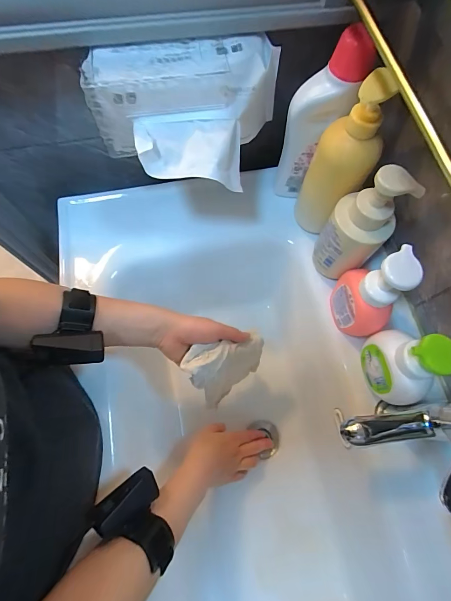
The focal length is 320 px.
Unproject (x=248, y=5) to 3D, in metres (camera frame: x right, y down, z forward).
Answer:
(0.026, -0.336, 0.357)

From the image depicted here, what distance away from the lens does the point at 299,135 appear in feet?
1.446

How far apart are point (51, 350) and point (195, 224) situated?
31.3 cm

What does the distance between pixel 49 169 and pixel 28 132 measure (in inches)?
3.20

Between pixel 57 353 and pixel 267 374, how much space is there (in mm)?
382

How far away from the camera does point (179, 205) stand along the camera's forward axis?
0.566m

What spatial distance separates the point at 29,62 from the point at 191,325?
389 millimetres

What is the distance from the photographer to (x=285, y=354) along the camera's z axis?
0.608 metres

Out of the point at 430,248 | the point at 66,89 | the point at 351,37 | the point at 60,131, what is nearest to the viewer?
the point at 351,37

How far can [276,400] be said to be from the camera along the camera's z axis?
59.7 centimetres

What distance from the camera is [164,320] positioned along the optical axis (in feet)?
1.354

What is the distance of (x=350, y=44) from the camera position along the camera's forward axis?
34.4 centimetres

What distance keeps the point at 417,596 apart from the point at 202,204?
66.1cm

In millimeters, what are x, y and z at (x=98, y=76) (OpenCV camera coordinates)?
(-144, -255, 359)

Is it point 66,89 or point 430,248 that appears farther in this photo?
point 66,89

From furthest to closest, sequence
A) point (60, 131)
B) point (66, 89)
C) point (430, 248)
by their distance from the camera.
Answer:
point (60, 131) > point (66, 89) > point (430, 248)

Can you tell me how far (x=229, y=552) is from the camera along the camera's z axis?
20.63 inches

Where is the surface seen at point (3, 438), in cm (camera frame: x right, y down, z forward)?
(-16.3, 10.1, 23.8)

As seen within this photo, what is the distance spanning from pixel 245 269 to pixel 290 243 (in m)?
0.093

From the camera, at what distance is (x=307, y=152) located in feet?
1.512

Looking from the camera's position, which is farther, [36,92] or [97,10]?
[36,92]

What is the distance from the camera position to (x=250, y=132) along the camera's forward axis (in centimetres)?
46.0
